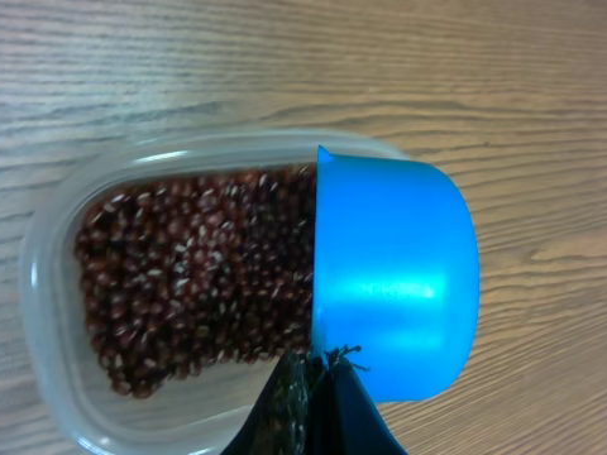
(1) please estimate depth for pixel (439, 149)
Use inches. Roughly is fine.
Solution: ~11 in
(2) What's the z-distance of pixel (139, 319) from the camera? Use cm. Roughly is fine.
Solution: ~17 cm
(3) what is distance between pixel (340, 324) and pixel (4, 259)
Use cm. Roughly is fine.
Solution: ~16 cm
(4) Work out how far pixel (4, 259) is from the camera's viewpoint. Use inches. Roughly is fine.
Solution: ~7 in
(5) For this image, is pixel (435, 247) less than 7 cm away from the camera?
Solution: no
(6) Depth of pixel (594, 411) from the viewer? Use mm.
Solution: ~389 mm
